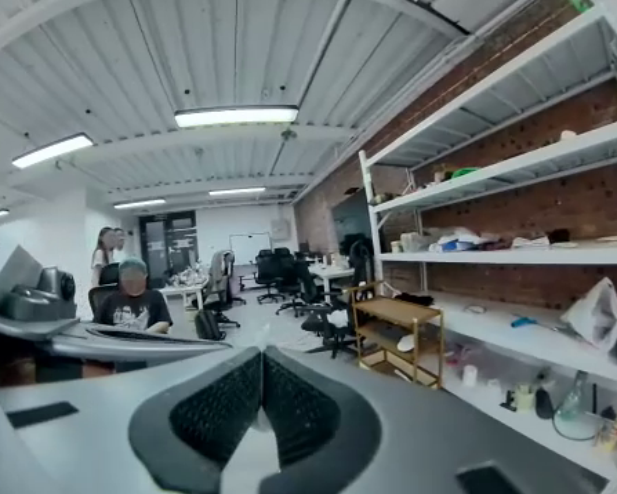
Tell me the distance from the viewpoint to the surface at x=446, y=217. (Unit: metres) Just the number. 1.78
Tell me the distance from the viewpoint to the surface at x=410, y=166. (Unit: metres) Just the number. 2.00
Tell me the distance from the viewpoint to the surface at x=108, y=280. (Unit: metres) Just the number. 1.16
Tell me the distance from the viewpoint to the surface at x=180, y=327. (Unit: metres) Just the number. 2.79
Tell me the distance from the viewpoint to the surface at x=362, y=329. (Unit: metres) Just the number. 1.65
